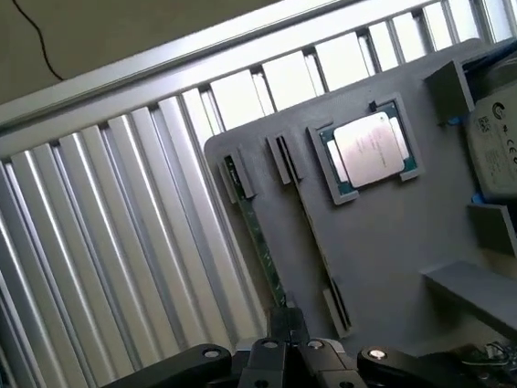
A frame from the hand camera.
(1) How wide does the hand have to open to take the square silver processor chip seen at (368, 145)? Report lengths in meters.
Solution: About 0.038 meters.
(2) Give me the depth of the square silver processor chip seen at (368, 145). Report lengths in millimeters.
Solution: About 238 millimeters.
